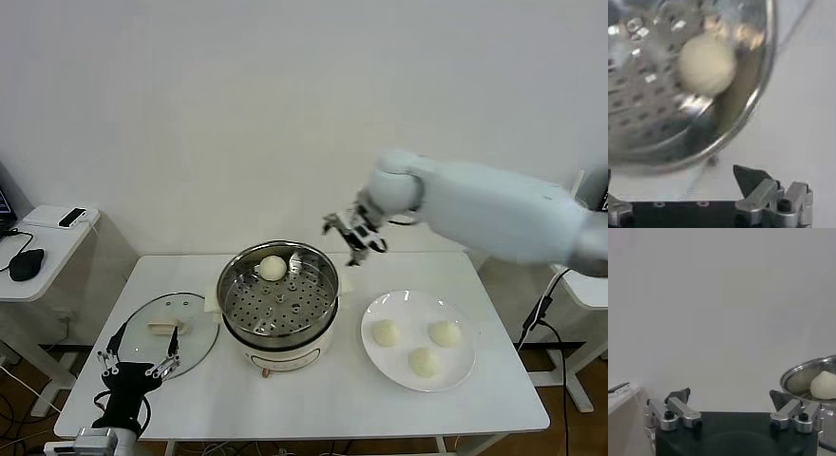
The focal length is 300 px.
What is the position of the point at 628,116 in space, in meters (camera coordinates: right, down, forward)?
(-0.105, 0.003, 0.329)

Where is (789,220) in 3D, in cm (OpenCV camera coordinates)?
(3.2, 5.2, 15.8)

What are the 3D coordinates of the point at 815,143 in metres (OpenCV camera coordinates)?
(0.145, 0.046, 0.525)

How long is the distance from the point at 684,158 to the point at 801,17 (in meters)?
0.554

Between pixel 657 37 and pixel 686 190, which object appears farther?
pixel 686 190

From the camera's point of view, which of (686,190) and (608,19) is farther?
(686,190)

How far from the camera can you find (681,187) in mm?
571

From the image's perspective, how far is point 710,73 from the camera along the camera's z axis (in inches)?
14.10

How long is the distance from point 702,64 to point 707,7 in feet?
0.260

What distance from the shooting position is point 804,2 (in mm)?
742

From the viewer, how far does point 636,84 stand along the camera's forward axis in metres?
0.332

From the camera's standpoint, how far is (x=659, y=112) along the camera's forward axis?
1.161ft

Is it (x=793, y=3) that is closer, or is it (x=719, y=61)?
(x=719, y=61)

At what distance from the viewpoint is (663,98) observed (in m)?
0.356

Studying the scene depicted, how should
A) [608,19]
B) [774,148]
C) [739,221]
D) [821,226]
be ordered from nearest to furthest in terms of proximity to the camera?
1. [739,221]
2. [608,19]
3. [821,226]
4. [774,148]

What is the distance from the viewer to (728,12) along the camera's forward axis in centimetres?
39.2

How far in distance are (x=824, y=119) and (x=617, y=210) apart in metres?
0.454

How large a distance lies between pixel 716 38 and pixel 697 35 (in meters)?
0.024

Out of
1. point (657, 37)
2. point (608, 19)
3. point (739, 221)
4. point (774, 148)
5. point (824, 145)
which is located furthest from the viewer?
point (774, 148)

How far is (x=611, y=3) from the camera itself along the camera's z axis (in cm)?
30.2

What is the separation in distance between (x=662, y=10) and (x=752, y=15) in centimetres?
11.0

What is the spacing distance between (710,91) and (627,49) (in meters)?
0.109

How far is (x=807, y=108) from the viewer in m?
0.577
